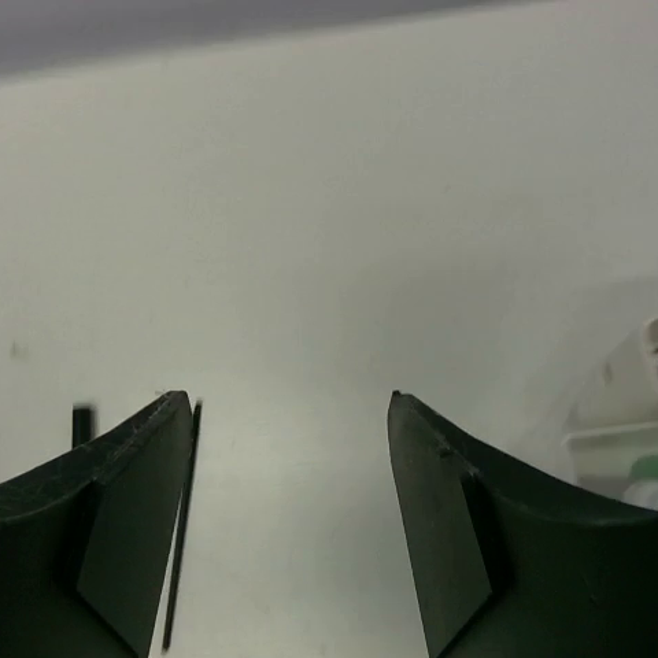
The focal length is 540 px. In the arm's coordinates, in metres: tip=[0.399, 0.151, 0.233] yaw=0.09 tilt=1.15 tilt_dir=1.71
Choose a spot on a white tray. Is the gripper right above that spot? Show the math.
White tray: at (635, 411)
Spot straight below the gripper: (326, 454)
Error right in the image ≈ 0.153 m
Error up in the image ≈ 0.012 m
Image right, in the arm's axes = (cos(yaw), sin(yaw)) = (cos(0.09), sin(0.09)) = (0.996, 0.090)
Image up, in the arm's axes = (-sin(yaw), cos(yaw)) = (-0.090, 0.996)
Move = error right × image right + error up × image up = 0.153 × (0.996, 0.090) + 0.012 × (-0.090, 0.996) = (0.151, 0.026) m
Target = tip + move = (0.399, 0.151) + (0.151, 0.026) = (0.550, 0.177) m
Distance to move = √(0.151² + 0.026²) = 0.153 m
Lined up (within 0.02 m)? 0.153 ≥ 0.02, so no
